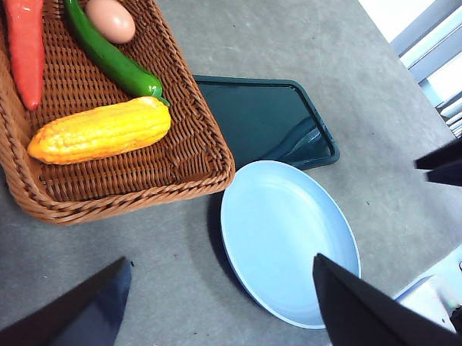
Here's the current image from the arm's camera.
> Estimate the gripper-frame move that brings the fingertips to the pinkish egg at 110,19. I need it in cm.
12.7 centimeters to the left, 10.4 centimeters up and 32.5 centimeters forward
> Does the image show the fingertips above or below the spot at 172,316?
above
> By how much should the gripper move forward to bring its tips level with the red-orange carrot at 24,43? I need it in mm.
236 millimeters
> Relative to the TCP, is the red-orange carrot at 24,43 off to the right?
no
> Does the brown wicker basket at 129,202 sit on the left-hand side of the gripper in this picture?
yes
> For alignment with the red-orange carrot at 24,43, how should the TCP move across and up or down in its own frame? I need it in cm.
18.1 centimeters to the left and 7.7 centimeters up
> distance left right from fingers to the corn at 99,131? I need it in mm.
106 millimeters to the left
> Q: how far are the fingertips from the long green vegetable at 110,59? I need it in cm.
32.1 centimeters
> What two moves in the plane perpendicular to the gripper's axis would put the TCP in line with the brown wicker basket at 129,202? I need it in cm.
7.4 centimeters to the left and 3.9 centimeters down
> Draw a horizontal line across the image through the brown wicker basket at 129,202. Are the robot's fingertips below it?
yes
